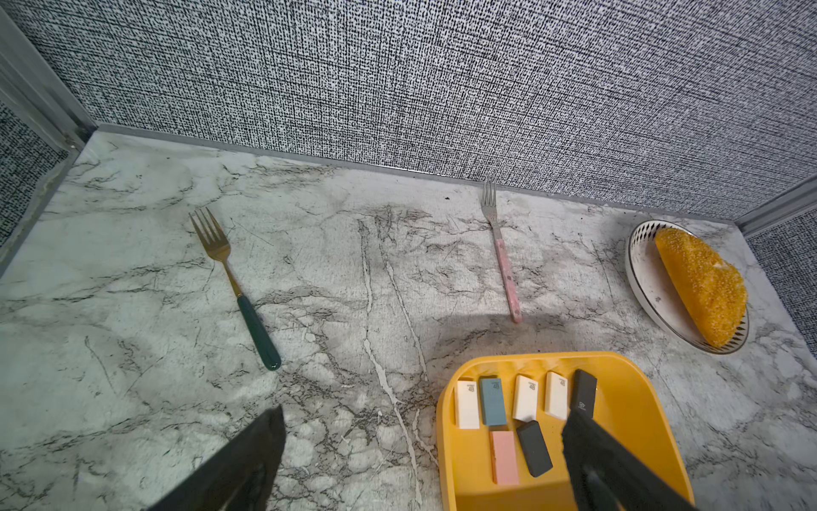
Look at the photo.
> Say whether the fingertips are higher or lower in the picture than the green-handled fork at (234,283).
lower
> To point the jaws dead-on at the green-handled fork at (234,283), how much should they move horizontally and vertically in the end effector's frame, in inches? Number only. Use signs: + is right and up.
-7.9, -2.9
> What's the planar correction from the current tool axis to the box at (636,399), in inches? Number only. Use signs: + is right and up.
9.8, -7.5
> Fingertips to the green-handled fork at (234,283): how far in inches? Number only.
11.7
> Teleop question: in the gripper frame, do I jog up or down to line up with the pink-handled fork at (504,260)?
down
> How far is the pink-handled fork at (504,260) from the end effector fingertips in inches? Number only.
13.2
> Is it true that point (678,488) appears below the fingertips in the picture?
yes
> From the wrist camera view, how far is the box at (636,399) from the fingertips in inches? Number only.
13.9
